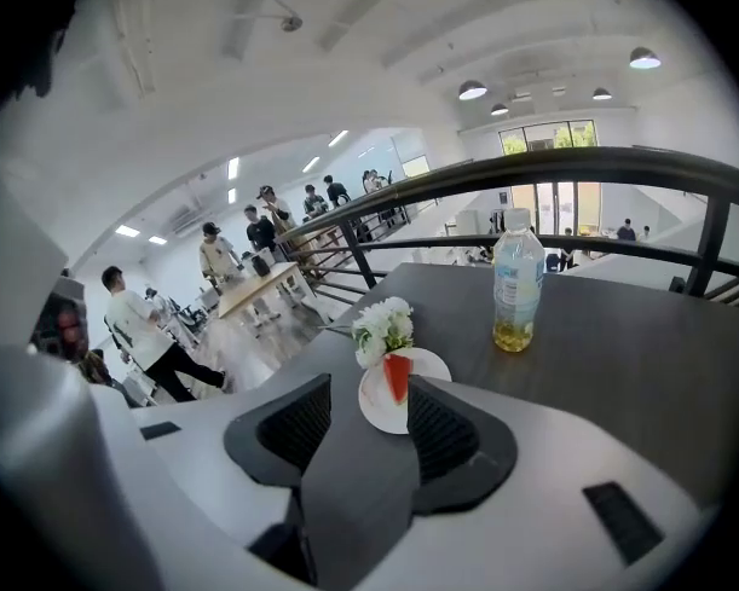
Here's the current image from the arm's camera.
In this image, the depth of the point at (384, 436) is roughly 8.9 inches.
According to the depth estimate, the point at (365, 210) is 29.5 inches from the camera.
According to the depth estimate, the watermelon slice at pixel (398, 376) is 10.6 inches from the camera.
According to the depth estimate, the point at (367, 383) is 11.9 inches from the camera.
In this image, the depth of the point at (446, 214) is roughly 161.4 inches.
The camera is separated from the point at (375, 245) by 35.2 inches.
